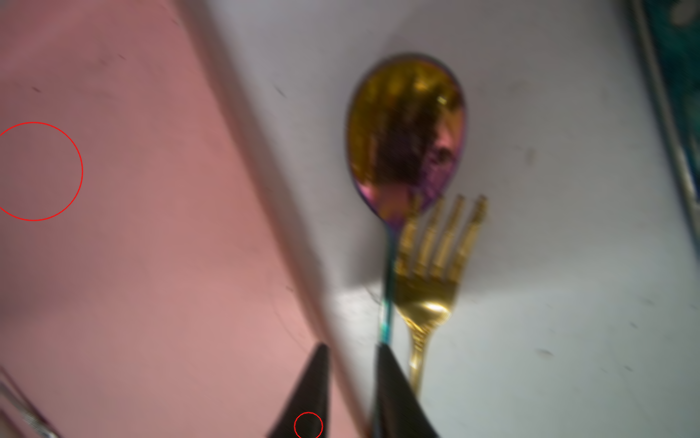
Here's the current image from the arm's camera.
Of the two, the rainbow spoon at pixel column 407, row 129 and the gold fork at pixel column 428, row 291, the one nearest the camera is the rainbow spoon.
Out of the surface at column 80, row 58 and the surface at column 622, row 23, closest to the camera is the surface at column 622, row 23.
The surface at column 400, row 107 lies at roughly 7 cm from the camera.
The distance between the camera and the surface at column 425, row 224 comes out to 10 cm.
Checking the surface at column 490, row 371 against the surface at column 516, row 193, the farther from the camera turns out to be the surface at column 490, row 371.
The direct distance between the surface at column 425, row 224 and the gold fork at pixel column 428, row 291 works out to 3 cm.
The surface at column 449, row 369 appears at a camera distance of 12 cm.
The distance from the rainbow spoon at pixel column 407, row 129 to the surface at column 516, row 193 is 5 cm.
